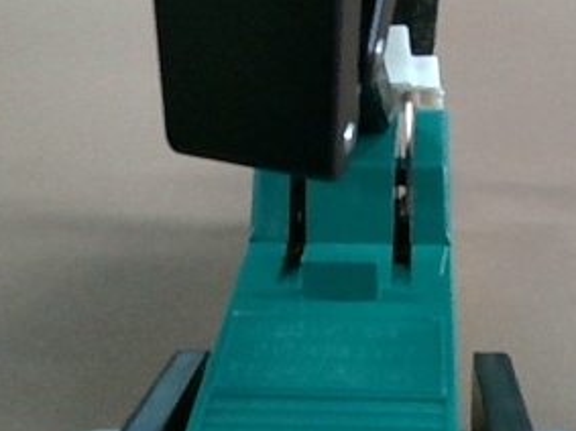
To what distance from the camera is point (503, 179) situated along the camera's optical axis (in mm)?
246

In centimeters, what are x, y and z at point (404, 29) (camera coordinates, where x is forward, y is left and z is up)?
(19.5, -2.9, 4.7)

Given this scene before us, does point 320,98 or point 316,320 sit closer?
point 320,98

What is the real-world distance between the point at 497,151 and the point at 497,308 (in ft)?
0.27

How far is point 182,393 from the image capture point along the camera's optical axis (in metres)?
0.15

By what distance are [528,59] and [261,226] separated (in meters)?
0.20

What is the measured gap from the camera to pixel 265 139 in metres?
0.13

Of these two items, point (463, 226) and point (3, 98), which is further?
point (3, 98)

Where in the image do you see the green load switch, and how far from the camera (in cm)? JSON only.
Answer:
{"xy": [355, 226], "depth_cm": 16.2}

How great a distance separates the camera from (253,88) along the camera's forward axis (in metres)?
0.13

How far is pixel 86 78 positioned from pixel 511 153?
6.97 inches

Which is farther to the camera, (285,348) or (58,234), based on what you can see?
(58,234)

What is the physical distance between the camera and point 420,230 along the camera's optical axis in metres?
0.16

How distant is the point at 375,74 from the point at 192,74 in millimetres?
37

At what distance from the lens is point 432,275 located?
0.16m

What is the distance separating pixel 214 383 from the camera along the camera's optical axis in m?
0.14

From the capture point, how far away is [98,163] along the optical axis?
0.27m

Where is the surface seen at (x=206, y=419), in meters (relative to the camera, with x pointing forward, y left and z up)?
(0.133, 0.012, -0.032)
